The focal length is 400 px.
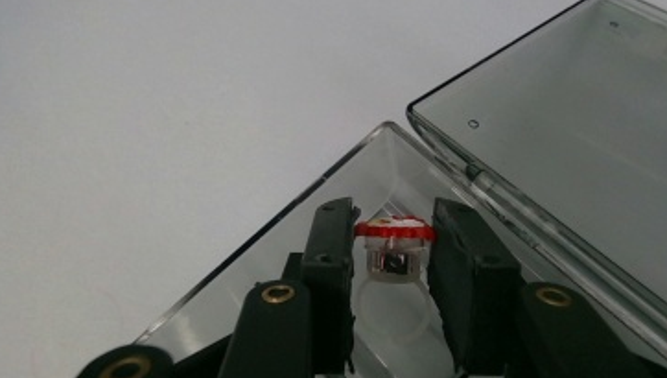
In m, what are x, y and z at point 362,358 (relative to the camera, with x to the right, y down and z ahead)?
(0.009, 0.056, 0.130)

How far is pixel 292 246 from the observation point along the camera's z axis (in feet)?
0.499

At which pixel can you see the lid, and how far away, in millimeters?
[596,135], 138 millimeters

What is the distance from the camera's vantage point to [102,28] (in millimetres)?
239

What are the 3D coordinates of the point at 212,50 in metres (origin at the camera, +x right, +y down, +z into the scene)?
(-0.061, -0.070, 0.208)

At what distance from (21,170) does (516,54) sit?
240 millimetres

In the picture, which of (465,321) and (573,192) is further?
(573,192)

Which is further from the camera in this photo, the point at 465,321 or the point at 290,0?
the point at 290,0

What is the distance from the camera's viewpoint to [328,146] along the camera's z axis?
166mm

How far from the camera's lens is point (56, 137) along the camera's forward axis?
0.693 feet

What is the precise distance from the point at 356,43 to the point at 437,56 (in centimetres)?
3.8

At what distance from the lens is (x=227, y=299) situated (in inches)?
5.92

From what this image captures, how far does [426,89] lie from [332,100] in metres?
0.040

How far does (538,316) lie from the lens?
61 mm

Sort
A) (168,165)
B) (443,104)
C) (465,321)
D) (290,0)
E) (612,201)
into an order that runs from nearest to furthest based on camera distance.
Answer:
(465,321) → (612,201) → (443,104) → (168,165) → (290,0)

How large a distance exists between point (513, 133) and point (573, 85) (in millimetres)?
31

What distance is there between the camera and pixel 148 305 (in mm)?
158

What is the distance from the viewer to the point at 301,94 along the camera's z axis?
0.181 metres
